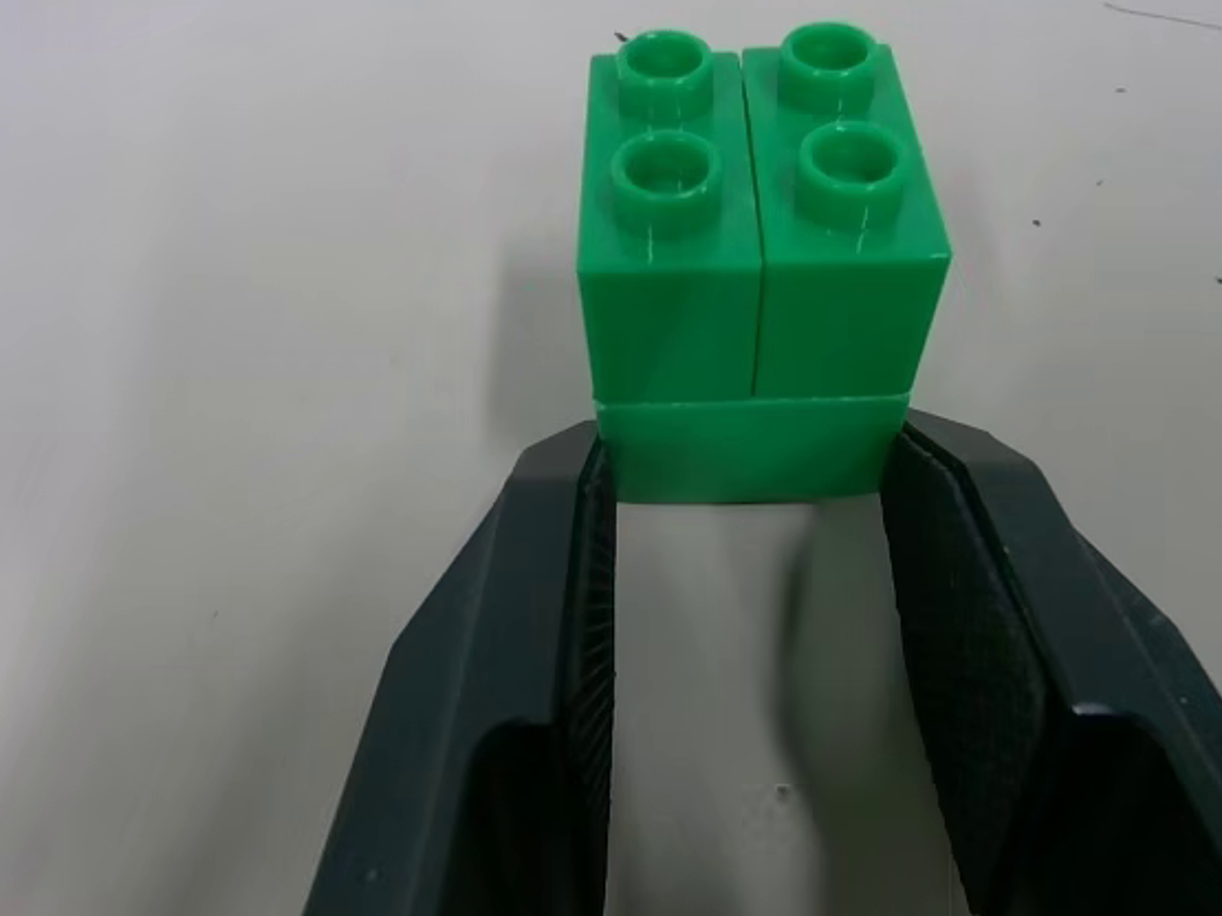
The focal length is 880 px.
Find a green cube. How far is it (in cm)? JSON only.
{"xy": [762, 256], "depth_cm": 7.6}
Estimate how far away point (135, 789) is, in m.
0.085
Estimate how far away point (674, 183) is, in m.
0.083
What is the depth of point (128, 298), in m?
0.124
